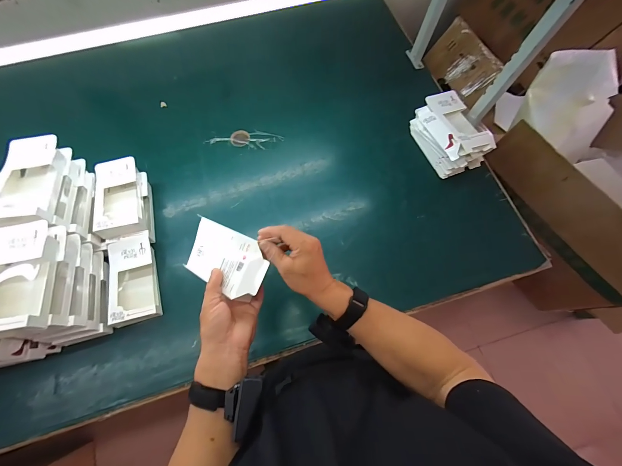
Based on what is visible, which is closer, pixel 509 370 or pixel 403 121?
pixel 403 121

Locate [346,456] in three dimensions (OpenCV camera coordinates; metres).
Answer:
(0.032, 0.203, 0.240)

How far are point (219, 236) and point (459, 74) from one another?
41.97 inches

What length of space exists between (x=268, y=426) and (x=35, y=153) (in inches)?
27.56

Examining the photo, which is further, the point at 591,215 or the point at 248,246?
the point at 591,215

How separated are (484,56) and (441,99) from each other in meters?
0.352

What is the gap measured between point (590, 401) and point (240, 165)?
1.887m

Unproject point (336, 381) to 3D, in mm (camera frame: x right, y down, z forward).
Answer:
(34, 202, 359)

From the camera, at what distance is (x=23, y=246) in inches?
18.81

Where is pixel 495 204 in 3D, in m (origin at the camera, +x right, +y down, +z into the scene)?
(0.513, -0.081, 0.736)

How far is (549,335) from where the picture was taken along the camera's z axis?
1.227 m

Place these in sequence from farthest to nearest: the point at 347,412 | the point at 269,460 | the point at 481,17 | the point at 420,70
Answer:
the point at 481,17
the point at 420,70
the point at 347,412
the point at 269,460

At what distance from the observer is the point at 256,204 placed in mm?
720

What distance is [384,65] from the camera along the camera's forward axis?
0.942m

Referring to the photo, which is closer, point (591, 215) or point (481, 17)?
point (591, 215)

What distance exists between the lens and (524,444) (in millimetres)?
222

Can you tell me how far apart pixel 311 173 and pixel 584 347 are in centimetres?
154.4

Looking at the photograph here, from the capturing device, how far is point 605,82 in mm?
790

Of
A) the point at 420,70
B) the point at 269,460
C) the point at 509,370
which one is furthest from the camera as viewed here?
the point at 509,370

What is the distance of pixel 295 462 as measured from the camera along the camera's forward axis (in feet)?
0.806

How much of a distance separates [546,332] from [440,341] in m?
1.328

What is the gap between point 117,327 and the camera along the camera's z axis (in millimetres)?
605

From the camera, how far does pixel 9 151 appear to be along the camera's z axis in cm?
53.3
